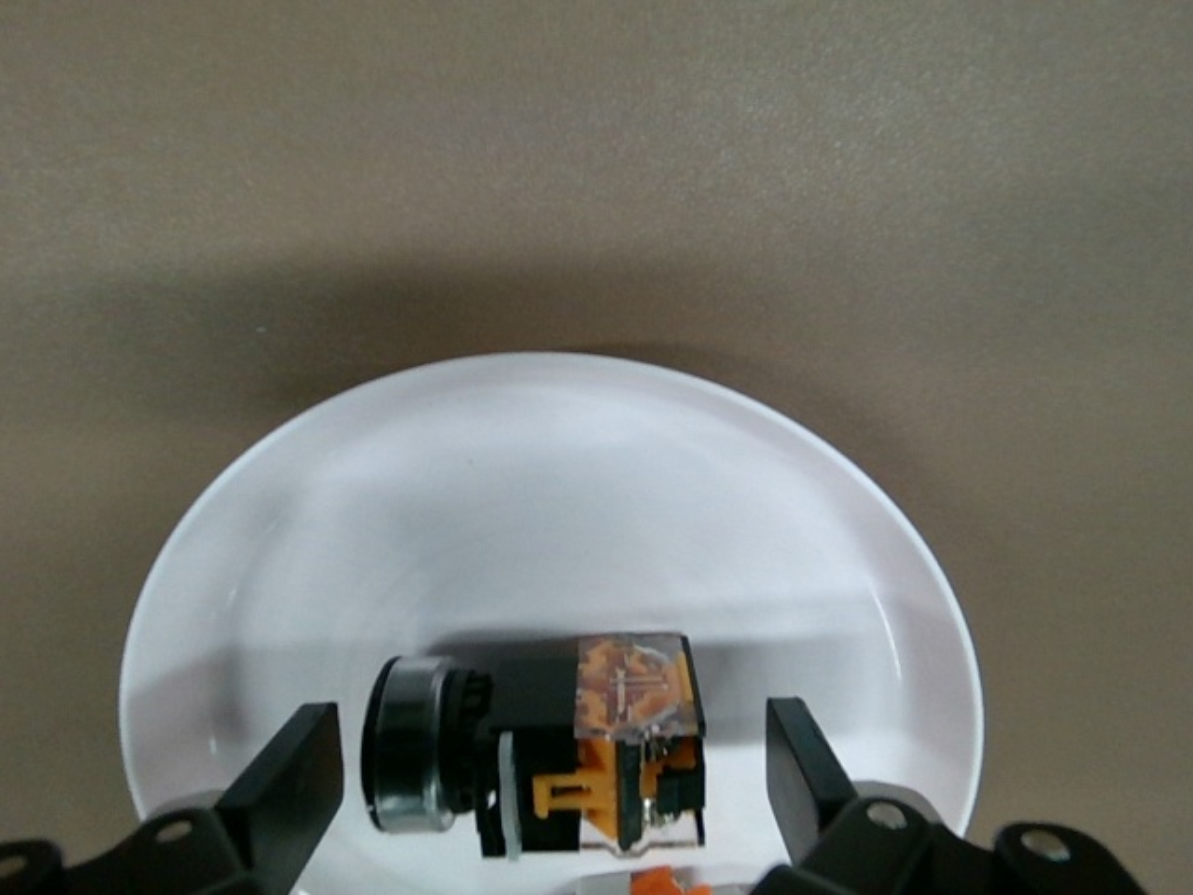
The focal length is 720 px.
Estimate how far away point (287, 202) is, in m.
0.143
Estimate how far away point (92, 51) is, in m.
0.136
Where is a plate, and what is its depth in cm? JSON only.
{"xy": [457, 504], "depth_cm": 15.6}
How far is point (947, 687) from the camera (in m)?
0.154
